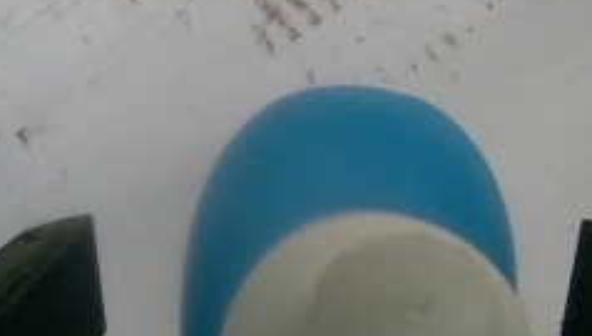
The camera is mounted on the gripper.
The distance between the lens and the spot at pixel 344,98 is 9.1 inches.
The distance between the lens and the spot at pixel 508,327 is 1.9 inches.
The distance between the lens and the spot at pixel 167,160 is 9.5 inches.
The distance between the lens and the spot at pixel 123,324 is 9.4 inches.
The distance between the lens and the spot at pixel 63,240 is 3.3 inches.
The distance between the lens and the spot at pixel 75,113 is 9.5 inches.
